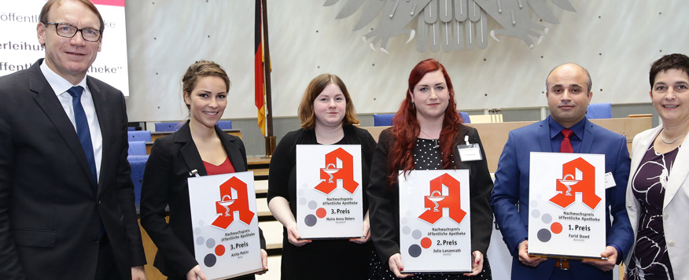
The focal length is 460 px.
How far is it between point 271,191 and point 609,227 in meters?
1.28

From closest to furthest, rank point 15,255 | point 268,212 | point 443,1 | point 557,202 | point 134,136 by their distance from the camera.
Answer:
point 15,255
point 557,202
point 268,212
point 134,136
point 443,1

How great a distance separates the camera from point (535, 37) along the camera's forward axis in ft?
21.2

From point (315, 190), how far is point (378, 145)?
0.29 m

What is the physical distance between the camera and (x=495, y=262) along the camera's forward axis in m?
2.27

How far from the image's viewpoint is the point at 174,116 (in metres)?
7.19

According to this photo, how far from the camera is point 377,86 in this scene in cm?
697

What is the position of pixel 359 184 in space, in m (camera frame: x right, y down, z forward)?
(0.06, 0.17, 1.73)

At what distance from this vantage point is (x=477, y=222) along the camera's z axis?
5.19 feet

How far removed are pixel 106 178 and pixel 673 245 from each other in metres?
1.83

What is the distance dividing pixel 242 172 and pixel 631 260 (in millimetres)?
1446

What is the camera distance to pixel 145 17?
697 cm

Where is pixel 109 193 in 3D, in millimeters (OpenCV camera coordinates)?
(-724, 166, 1442)

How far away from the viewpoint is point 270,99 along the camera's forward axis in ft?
20.5

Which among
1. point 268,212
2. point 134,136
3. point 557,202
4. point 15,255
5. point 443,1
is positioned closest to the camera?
point 15,255

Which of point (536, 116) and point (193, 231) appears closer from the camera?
point (193, 231)

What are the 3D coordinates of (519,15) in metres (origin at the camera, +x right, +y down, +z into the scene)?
(2.42, -1.73, 6.21)

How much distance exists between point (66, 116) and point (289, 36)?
580cm

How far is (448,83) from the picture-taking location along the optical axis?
5.39 feet

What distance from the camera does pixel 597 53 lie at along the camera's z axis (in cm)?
656

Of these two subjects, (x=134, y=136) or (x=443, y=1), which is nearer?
(x=134, y=136)

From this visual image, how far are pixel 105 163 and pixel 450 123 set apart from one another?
1151mm

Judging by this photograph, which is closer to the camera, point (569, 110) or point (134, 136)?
point (569, 110)
